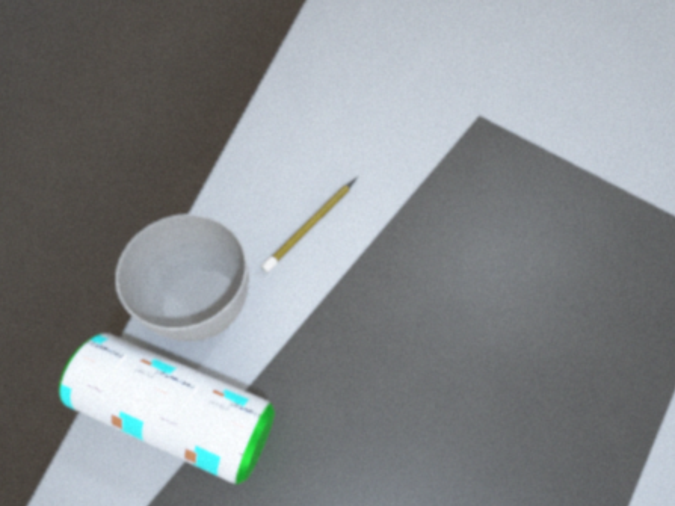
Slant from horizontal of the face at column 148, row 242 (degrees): 86
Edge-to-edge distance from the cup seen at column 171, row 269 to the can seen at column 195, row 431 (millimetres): 13
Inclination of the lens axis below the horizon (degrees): 60
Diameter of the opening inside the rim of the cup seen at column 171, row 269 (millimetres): 86
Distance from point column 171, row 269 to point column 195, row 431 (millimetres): 141
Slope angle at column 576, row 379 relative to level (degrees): 0
